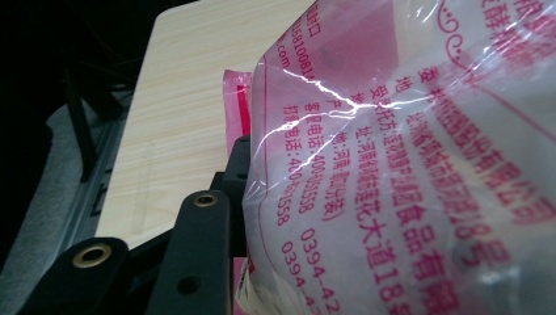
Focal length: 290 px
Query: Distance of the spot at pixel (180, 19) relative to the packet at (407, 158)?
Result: about 41.3 cm
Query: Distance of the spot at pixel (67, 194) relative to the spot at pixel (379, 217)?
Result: about 132.0 cm
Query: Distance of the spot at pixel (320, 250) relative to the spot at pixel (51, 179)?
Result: about 143.0 cm
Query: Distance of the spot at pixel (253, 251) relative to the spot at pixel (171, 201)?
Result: about 14.4 cm
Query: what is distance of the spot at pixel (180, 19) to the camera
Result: about 39.7 cm
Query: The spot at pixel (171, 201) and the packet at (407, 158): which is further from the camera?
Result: the spot at pixel (171, 201)
